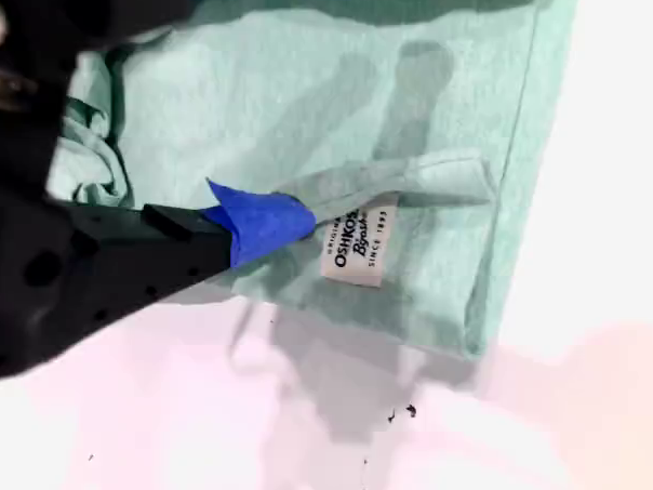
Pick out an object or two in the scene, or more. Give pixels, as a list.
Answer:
- white label (360, 245)
- tshirt (305, 102)

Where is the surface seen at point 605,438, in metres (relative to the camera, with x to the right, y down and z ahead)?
(0.054, 0.037, 0.080)

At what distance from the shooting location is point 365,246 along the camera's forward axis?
0.102m

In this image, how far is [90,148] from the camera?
13.9cm

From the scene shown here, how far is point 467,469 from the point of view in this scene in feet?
0.310

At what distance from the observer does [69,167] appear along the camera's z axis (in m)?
0.136

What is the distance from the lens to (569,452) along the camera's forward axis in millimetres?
84

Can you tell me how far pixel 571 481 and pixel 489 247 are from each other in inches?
1.94

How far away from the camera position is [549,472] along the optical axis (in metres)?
0.085

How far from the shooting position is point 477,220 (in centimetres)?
8.9

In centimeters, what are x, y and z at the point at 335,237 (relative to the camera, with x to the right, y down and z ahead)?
(0.2, -0.2, 10.6)

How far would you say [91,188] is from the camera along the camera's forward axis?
139mm

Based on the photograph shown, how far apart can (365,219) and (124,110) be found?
9.7cm

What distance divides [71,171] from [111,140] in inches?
0.74
